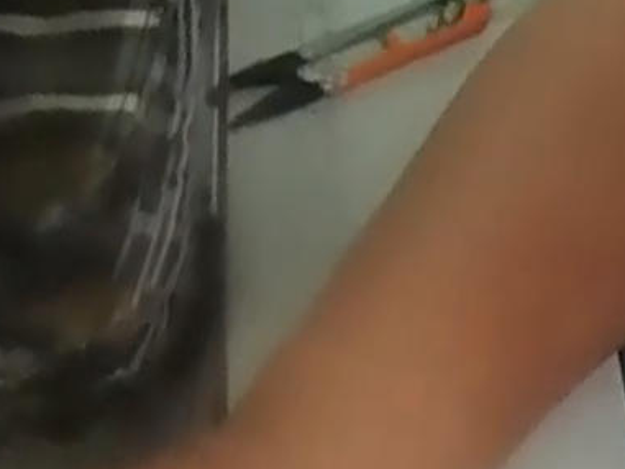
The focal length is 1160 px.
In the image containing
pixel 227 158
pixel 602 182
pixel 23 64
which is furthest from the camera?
pixel 227 158

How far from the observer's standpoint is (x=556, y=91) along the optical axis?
1.027 ft

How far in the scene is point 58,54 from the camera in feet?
0.883

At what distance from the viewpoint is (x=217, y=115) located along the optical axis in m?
0.392

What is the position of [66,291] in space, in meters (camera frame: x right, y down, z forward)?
(-0.053, 0.012, 0.251)

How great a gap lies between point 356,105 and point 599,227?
12.3 centimetres

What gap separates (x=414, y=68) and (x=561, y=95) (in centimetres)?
9.3

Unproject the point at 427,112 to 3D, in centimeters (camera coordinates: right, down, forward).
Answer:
(4.0, -4.2, 40.0)

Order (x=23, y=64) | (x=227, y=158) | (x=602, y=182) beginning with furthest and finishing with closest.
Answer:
(x=227, y=158)
(x=602, y=182)
(x=23, y=64)

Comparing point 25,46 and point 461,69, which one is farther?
point 461,69

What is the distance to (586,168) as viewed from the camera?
302mm

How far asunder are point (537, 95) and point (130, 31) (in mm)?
112

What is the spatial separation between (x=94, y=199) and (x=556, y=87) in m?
0.135

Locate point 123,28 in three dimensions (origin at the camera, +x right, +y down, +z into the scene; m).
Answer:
(-0.043, -0.047, 0.270)

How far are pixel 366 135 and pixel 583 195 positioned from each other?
4.51 inches

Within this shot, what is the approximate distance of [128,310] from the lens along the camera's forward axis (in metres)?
0.258

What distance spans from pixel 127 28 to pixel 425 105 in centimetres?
15.4

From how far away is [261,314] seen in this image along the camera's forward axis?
37.9cm

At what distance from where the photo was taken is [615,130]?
305 millimetres

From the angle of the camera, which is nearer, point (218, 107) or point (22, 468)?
point (22, 468)

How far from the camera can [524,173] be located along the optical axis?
0.993ft

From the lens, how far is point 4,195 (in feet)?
0.803

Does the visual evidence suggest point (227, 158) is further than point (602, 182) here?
Yes
